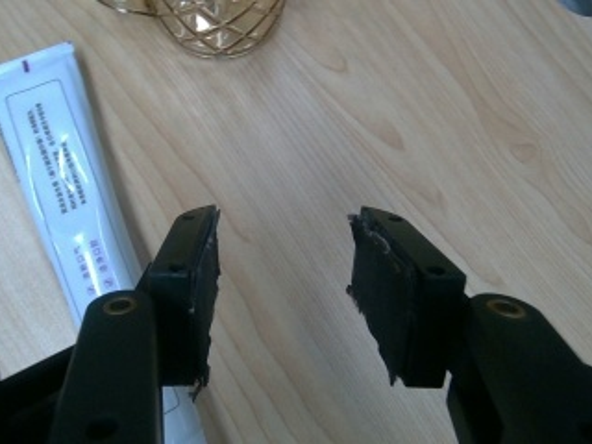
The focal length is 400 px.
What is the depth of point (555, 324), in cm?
19.7
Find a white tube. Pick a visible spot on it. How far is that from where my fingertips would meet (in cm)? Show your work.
Where the fingertips would meet: at (279, 245), depth: about 11.2 cm
White tube: at (30, 87), depth: about 17.7 cm
Forward = object depth - fingertip depth = 17.7 - 11.2 = 6.5 cm
Right of the fingertips: about -10.5 cm
Down from the fingertips: about -6.6 cm
Total distance = sqrt(forward^2 + right^2 + down^2) = sqrt(6.5^2 + (-10.5)^2 + (-6.6)^2) = 14.0 cm
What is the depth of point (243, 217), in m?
0.190
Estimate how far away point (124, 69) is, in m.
0.199
